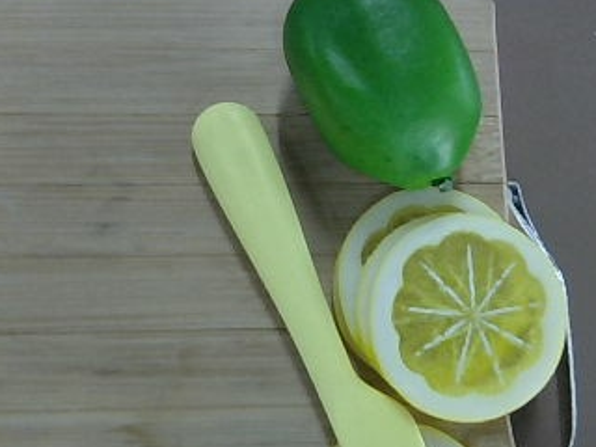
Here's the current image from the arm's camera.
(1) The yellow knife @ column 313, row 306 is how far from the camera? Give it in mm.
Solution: 257
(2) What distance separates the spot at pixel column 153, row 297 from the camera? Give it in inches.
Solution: 10.5
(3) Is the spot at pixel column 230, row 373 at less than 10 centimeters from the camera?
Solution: no
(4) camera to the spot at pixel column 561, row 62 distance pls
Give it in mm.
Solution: 297
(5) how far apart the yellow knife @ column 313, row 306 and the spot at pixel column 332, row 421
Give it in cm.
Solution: 3.4
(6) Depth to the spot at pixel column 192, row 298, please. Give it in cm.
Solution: 26.5
